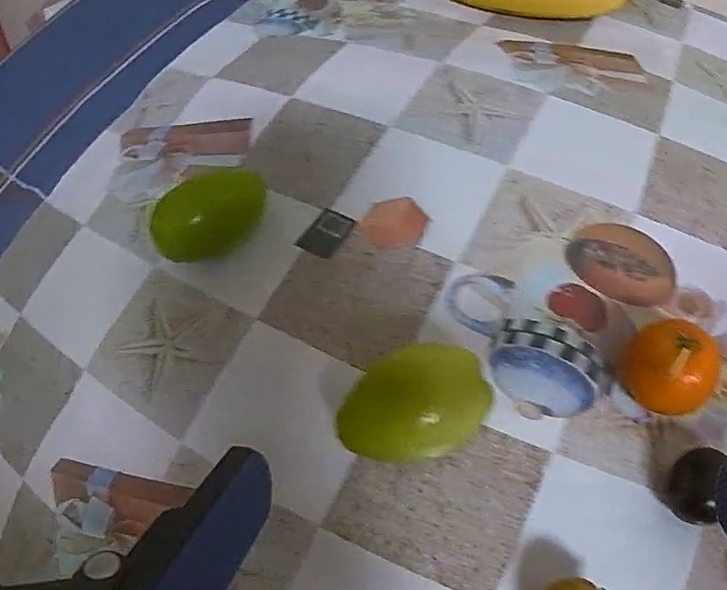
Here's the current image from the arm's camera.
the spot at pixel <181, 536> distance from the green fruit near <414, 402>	10.0 cm.
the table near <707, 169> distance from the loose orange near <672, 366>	14.3 cm.
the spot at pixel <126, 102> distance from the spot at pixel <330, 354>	24.4 cm.
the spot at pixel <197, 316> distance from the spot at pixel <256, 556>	10.7 cm.
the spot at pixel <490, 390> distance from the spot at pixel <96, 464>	17.0 cm.
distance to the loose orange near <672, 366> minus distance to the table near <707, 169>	-7.7 cm.
